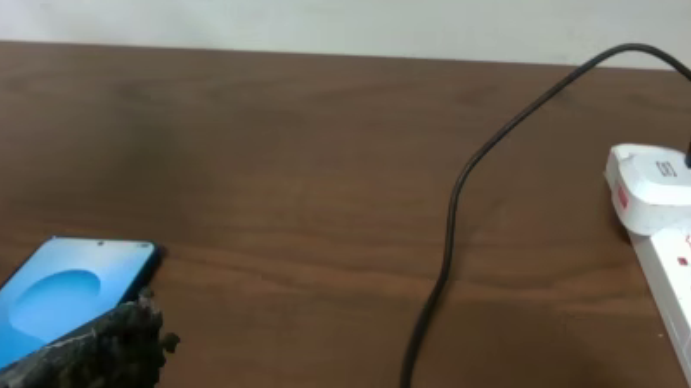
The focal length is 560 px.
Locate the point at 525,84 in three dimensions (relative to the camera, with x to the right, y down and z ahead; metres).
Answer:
(0.183, -0.111, 0.545)

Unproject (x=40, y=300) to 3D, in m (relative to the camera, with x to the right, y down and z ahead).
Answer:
(-0.163, 0.056, 0.334)

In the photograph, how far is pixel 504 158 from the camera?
0.438 meters

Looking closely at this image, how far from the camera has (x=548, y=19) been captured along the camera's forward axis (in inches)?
22.01

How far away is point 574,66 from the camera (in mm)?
573

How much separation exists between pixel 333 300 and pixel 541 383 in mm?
121

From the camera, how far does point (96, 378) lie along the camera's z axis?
0.282 feet

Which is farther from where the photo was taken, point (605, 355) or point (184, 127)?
point (184, 127)

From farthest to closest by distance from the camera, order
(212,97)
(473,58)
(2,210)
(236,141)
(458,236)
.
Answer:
(473,58)
(212,97)
(236,141)
(2,210)
(458,236)

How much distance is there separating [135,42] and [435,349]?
1.718 feet

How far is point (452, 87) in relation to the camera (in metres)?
0.544

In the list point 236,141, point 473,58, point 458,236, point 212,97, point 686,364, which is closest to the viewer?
point 686,364

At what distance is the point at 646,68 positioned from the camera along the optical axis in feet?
1.855

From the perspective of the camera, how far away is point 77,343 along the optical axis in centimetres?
8.7

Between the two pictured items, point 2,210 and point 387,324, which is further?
point 2,210

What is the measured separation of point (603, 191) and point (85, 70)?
0.522 m

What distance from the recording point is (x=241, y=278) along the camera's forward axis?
0.350 meters

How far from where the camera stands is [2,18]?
67.0 centimetres

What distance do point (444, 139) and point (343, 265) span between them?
6.55 inches

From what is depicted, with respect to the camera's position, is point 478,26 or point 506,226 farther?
point 478,26

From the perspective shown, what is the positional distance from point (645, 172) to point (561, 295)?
0.094 meters

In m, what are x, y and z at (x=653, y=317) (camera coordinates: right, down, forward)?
(0.172, 0.070, 0.299)

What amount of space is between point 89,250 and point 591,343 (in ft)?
0.971
